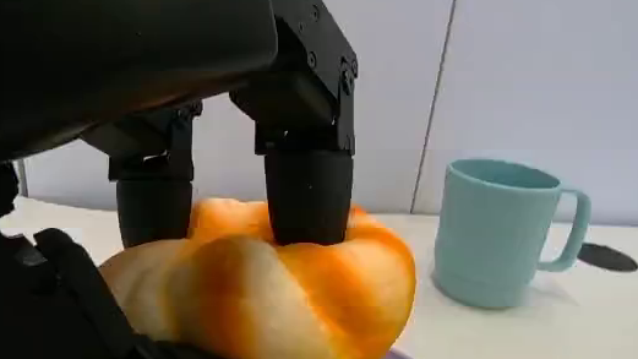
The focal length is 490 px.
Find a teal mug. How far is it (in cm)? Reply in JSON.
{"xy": [500, 204], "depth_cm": 33.3}
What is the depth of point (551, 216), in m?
0.34
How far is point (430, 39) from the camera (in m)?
0.45
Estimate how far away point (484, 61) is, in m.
0.46
